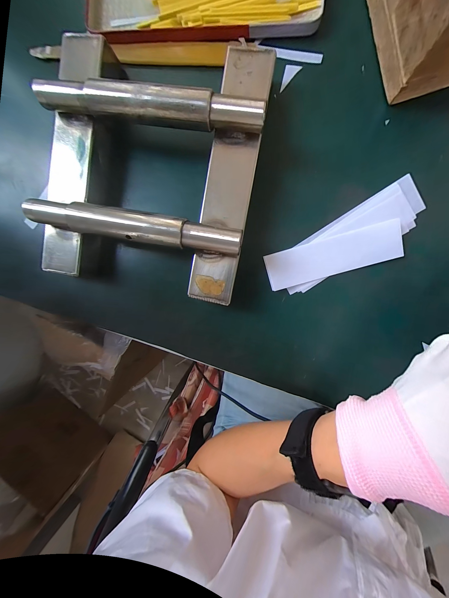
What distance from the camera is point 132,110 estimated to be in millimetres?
164

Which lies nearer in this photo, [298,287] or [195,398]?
[298,287]

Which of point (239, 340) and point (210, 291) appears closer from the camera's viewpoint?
point (210, 291)

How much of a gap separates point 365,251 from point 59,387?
1.209 m

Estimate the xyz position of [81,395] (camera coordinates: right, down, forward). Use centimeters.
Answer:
(-64.9, 44.2, 98.7)

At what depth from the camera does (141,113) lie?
0.541 feet

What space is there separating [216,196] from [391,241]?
0.151m

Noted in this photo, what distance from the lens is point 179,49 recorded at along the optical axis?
7.71 inches

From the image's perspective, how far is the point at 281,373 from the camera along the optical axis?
0.691 ft

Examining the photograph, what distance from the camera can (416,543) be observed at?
28.4 cm

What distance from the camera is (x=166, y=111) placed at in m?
0.160

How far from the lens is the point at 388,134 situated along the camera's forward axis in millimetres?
182

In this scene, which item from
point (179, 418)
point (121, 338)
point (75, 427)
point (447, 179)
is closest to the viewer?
point (447, 179)

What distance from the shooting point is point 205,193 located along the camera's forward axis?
17.9 centimetres

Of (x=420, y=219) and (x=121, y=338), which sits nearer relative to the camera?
(x=420, y=219)

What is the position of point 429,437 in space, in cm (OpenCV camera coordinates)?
(10.3, 7.0, 10.9)

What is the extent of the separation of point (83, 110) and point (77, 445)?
1097mm

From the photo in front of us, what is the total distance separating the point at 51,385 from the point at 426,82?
1.360 meters

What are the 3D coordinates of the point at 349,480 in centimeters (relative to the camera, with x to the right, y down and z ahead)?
(7.7, 11.1, 13.3)

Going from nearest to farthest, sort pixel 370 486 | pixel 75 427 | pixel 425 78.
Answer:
pixel 370 486 → pixel 425 78 → pixel 75 427

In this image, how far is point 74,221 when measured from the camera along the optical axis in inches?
6.90

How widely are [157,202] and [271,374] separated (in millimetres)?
218

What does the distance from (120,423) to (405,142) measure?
47.80 inches
